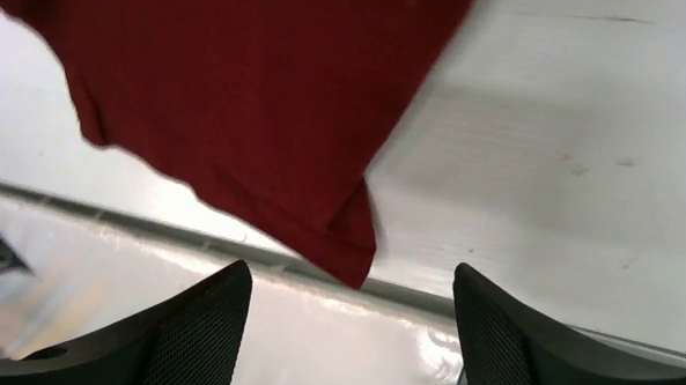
TCP lateral offset to the cloth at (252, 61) (cm) ... 4.1 left
fingertip plane to the cloth (cm) ... 7.9
